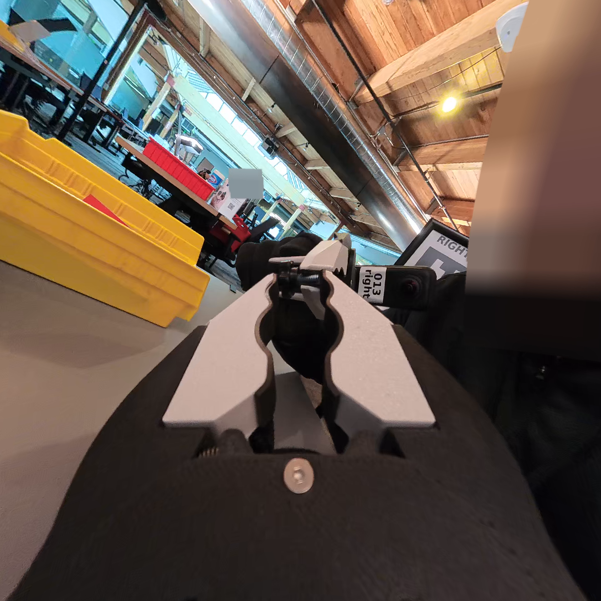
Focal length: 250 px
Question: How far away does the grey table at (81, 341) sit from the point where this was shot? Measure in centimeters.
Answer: Somewhere near 24.2 centimeters.

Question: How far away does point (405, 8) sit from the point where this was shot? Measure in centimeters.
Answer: Somewhere near 253.8 centimeters.

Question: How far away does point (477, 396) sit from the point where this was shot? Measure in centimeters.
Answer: Somewhere near 28.9 centimeters.

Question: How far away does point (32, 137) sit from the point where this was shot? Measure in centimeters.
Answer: Somewhere near 35.7 centimeters.

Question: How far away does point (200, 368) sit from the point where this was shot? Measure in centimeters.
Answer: Somewhere near 7.6 centimeters.

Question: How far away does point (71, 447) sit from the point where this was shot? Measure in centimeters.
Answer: Somewhere near 16.9 centimeters.

